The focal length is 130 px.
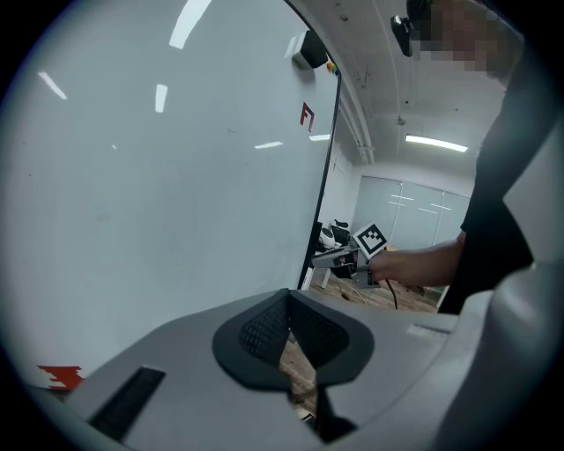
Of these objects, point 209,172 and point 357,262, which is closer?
point 209,172

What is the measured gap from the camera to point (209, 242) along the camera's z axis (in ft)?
0.548

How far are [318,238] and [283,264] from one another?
157mm

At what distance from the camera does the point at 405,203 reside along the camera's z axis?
263.1 cm

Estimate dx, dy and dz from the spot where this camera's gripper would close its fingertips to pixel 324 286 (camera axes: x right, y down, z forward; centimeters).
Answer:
(65.0, 94.1, 186.8)

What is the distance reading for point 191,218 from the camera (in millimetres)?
142

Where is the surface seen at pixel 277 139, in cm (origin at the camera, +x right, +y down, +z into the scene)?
(-1.2, -15.0, 20.8)

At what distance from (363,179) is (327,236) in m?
2.820

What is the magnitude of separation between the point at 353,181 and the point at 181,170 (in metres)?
4.080

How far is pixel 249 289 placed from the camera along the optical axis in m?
0.253

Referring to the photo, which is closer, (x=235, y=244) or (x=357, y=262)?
(x=235, y=244)

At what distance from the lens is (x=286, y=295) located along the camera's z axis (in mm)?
97

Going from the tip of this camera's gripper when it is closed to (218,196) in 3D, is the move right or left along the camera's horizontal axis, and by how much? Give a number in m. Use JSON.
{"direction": "left", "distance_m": 0.093}

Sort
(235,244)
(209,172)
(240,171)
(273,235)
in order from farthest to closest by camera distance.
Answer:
1. (273,235)
2. (235,244)
3. (240,171)
4. (209,172)

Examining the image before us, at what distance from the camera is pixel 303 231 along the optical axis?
1.197 feet

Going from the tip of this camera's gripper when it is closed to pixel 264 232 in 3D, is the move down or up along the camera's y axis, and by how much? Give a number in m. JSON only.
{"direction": "up", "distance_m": 0.039}

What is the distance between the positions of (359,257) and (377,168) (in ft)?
13.029

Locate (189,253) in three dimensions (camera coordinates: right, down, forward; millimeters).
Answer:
(-121, 36, 148)

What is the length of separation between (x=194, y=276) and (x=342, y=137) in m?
3.421

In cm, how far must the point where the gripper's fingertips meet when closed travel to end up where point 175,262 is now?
14.5

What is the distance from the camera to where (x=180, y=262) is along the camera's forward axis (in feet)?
0.460

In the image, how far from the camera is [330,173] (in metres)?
2.430

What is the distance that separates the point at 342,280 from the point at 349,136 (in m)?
3.273

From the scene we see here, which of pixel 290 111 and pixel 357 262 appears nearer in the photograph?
pixel 290 111

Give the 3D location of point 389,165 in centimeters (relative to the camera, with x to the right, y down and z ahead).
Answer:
(282.1, -160.1, 280.4)

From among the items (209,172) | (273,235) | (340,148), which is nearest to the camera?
(209,172)

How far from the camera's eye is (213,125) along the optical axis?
12.8 centimetres
